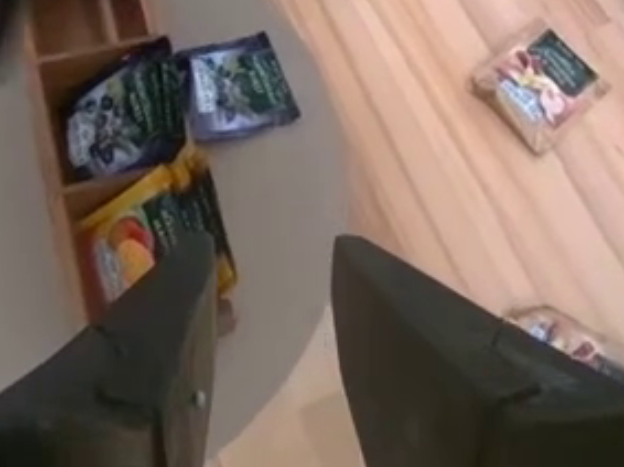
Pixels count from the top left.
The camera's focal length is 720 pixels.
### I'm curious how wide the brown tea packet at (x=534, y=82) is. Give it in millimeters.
61 millimeters

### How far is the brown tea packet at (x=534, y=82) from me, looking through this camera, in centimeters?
45.2 centimeters

